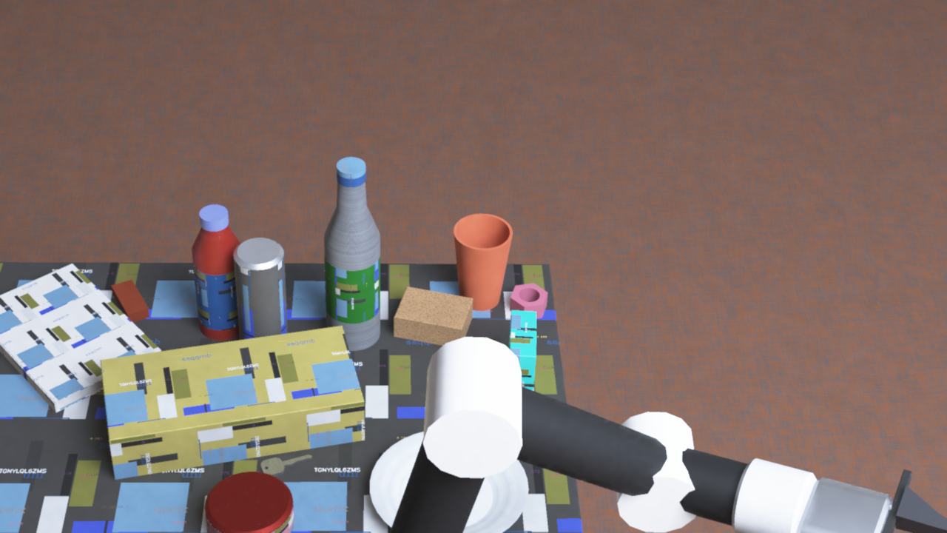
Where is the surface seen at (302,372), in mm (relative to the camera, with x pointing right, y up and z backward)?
(-178, -110, -1618)

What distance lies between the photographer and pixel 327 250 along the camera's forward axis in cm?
165.9

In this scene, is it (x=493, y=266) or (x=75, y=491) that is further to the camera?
(x=493, y=266)

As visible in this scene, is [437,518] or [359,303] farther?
[359,303]

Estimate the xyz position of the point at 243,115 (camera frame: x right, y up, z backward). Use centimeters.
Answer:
(-46.9, 30.8, -317.8)

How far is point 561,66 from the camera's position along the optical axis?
3.37 meters

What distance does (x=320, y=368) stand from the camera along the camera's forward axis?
162.4cm

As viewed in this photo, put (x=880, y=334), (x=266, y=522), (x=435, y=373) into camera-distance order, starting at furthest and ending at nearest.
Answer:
(x=880, y=334), (x=266, y=522), (x=435, y=373)

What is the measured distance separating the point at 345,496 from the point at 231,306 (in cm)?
27.3

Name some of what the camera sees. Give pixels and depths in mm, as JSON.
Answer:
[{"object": "box", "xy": [432, 316], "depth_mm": 1735}]

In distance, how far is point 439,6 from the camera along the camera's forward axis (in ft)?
11.64

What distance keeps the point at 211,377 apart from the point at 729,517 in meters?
0.65

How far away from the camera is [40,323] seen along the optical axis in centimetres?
172.4

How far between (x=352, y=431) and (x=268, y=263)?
0.20 meters

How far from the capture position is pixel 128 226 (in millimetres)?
2883

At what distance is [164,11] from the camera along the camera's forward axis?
3.48m

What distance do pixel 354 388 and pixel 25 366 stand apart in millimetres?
363

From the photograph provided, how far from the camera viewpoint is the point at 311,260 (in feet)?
9.27
